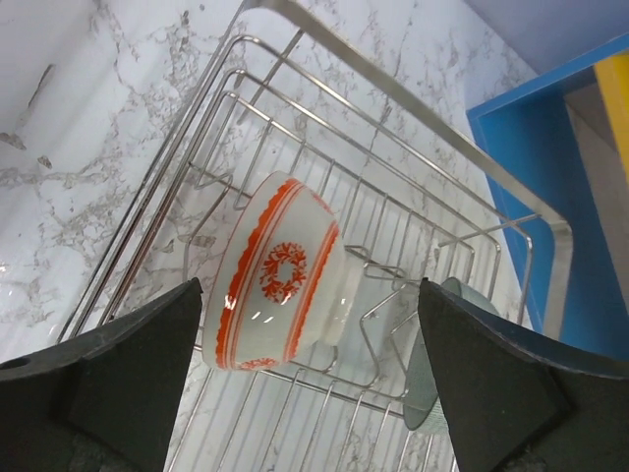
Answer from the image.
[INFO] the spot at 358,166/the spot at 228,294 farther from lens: the spot at 358,166
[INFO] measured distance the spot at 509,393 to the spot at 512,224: 11 in
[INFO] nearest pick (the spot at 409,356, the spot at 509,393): the spot at 509,393
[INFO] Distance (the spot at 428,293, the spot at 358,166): 9 in
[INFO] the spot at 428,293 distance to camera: 5 in
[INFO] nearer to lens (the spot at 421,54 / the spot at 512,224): the spot at 512,224
